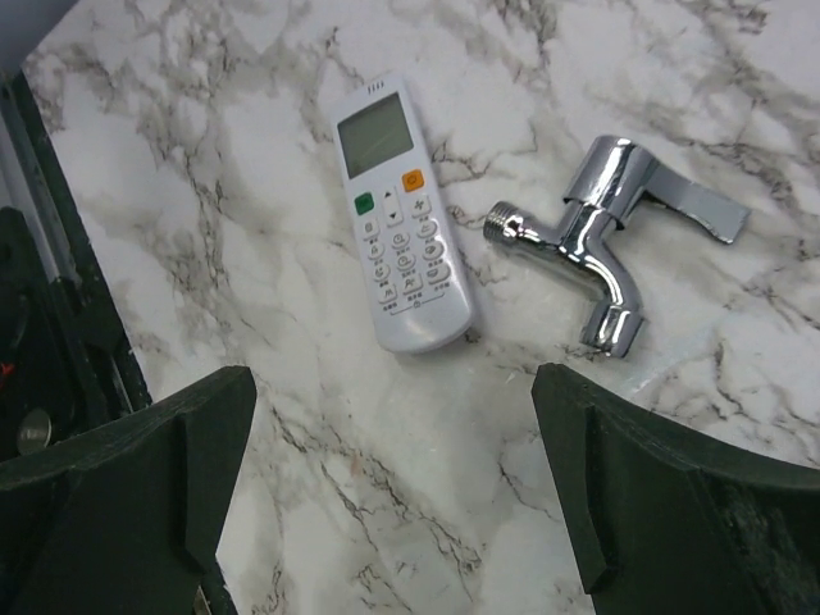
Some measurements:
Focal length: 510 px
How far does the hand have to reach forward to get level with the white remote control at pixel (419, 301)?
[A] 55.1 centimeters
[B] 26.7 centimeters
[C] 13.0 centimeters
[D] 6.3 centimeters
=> D
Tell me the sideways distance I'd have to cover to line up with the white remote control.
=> 0.9 centimeters right
